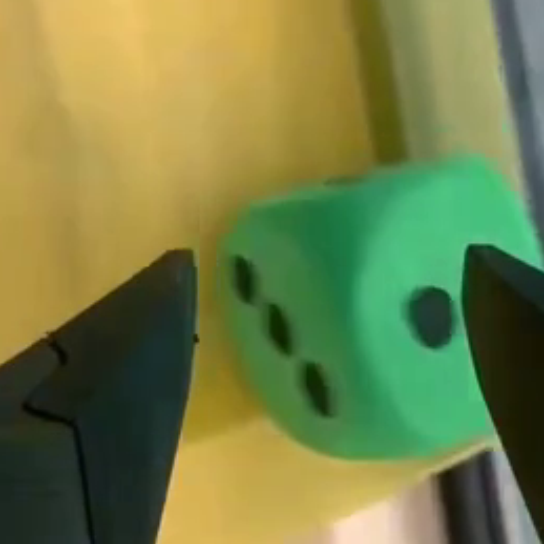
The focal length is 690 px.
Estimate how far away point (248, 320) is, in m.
0.226
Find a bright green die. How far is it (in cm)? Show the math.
Pixel: (341, 257)
Edge pixels: (357, 179), (426, 454)
Size in pixels = sqrt((426 - 357)**2 + (454 - 179)**2) = 284 px
True size ~ 7.8 cm
Depth = focal length * true size / size in pixels = 690 * 7.8 / 284 = 19.0 cm
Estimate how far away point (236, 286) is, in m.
0.230
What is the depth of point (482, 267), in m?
0.099
